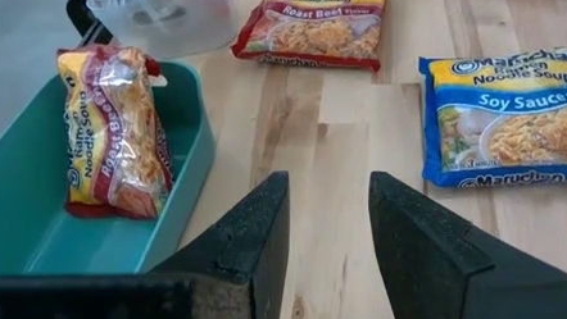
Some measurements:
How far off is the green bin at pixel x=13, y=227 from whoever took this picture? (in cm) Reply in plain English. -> The green bin at pixel x=13, y=227 sits 31.4 cm from the camera.
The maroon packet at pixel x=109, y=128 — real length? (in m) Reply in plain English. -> The length of the maroon packet at pixel x=109, y=128 is about 0.131 m.
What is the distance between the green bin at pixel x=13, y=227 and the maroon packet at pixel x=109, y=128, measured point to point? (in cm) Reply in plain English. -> From the green bin at pixel x=13, y=227 to the maroon packet at pixel x=109, y=128 it is 10.7 cm.
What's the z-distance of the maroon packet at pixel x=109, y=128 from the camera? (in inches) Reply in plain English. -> The maroon packet at pixel x=109, y=128 has a depth from the camera of 12.2 in.
